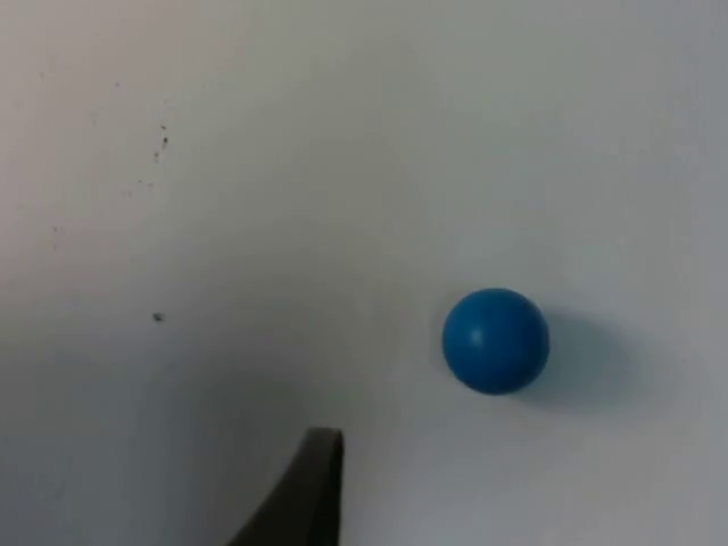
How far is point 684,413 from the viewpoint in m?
0.301

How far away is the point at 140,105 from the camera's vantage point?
1.031 ft

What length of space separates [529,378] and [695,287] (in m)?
0.100

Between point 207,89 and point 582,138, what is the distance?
0.171 meters

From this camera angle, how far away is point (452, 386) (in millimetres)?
301

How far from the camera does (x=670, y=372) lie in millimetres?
303

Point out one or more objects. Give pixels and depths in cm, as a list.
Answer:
- white table [286,171]: 31.2 cm
- blue ball [497,339]: 26.2 cm

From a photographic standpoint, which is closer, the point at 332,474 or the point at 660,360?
the point at 332,474

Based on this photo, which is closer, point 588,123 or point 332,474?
point 332,474

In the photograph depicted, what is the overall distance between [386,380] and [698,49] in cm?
21.0

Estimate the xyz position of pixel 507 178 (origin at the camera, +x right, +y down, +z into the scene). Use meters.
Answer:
(0.065, -0.052, 0.313)

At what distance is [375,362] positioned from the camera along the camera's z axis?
0.302 meters

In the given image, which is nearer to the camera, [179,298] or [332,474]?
[332,474]

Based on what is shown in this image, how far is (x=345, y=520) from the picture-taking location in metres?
0.294

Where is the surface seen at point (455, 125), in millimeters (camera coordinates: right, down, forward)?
(42, -76, 316)

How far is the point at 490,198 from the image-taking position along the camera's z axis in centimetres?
31.2

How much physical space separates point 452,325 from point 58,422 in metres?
0.171

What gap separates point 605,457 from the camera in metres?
0.299
